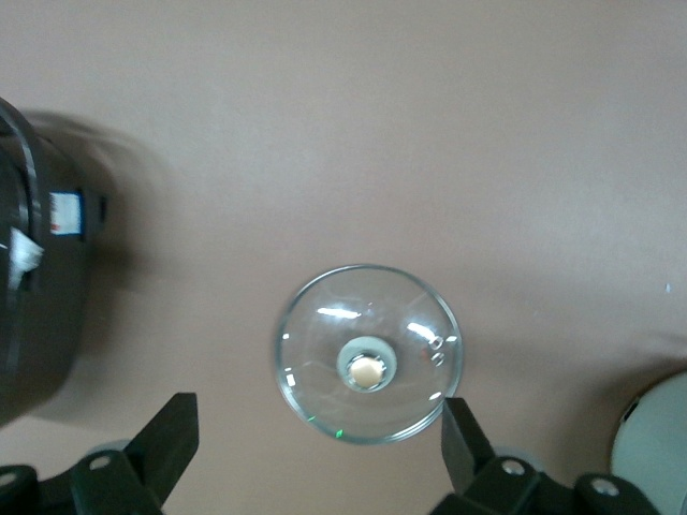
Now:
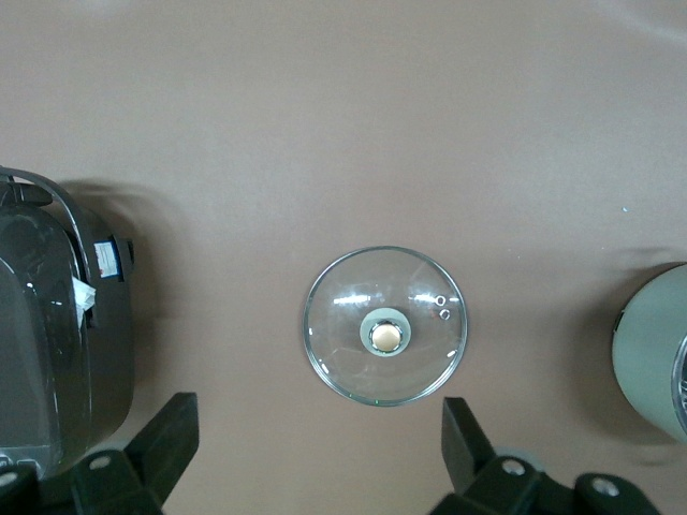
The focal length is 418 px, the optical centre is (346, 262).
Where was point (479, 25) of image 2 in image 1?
[555, 38]
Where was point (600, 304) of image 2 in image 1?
[613, 385]
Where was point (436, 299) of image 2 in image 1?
[432, 340]
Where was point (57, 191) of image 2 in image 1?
[20, 124]
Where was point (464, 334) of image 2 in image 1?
[455, 379]
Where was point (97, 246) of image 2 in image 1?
[58, 196]
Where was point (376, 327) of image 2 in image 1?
[357, 358]
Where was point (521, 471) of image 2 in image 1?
on the gripper
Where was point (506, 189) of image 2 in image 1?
[539, 233]
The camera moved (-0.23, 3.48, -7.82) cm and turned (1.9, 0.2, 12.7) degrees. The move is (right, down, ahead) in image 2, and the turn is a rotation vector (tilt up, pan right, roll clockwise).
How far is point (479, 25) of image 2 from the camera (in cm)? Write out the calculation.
Match in image 1: (555, 38)
Lens distortion: small
Corrected for the turn = (555, 38) rotated by (-1.9, -0.2, -12.7) degrees = (498, 17)
Parallax in x = 498 - 479 = 19 px
Pixels from centre = 498 - 346 = 152 px
Depth = (focal length × move right - pixels from centre × move ahead) / parallax = (418 × (-0.23) - 152 × (-7.82)) / 19 = (-96.14 - (-1188.64)) / 19 = 1092.5 / 19 = 57.5 cm
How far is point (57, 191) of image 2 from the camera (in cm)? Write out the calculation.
Match in image 1: (20, 124)
Lens distortion: small
Corrected for the turn = (20, 124) rotated by (-1.9, -0.2, -12.7) degrees = (-1, 213)
Parallax in x = -1 - 57 = -58 px
Pixels from centre = -1 - 346 = -347 px
Depth = (focal length × move right - pixels from centre × move ahead) / parallax = (418 × (-0.23) - (-347) × (-7.82)) / (-58) = (-96.14 - 2713.54) / (-58) = -2809.68 / (-58) = 48.4 cm
